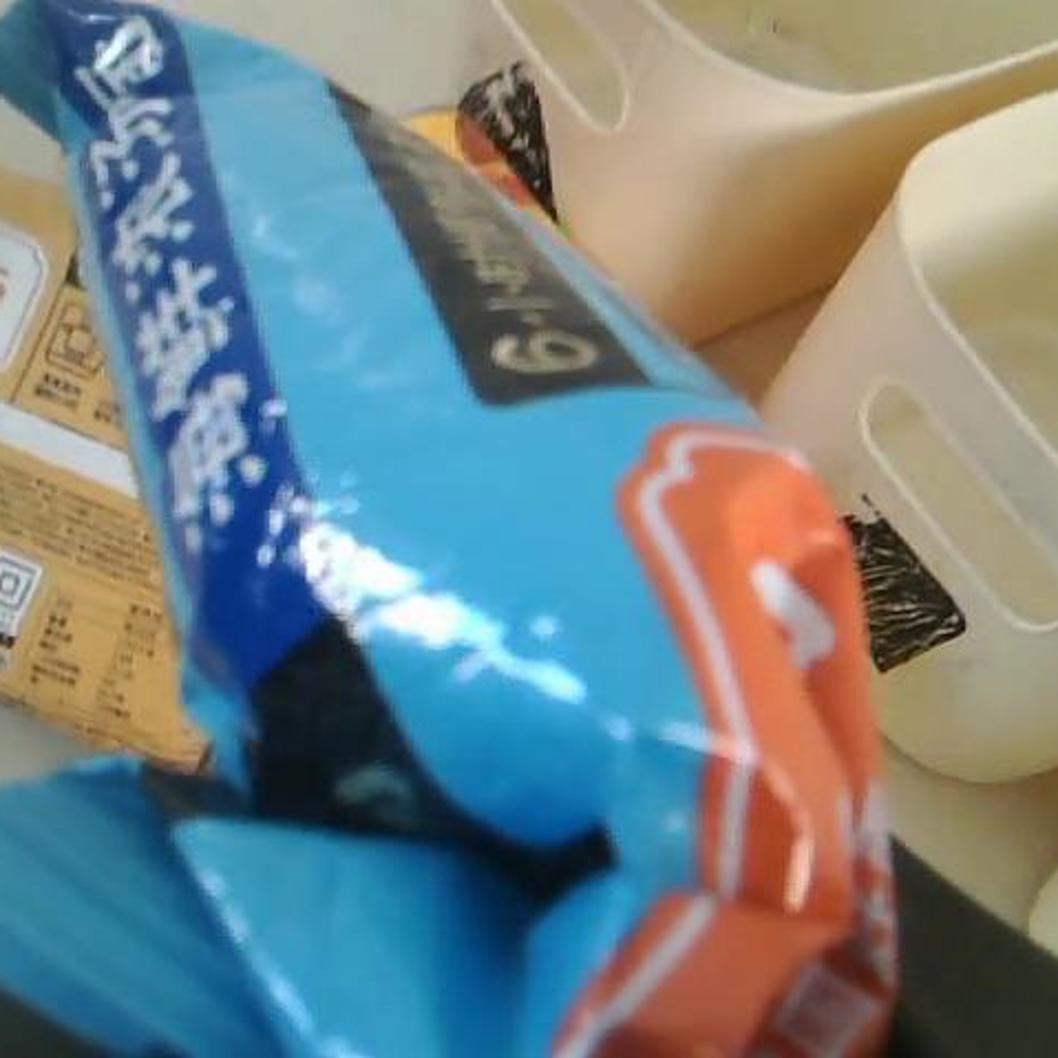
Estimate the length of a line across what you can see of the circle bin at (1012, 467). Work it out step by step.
Real span ~ 21.4 cm
Edges: (1012, 109), (1012, 778)
Apparent span = 778 - 109 = 669 px
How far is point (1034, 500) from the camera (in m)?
0.281
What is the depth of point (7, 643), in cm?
29.1
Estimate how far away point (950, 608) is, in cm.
32.2
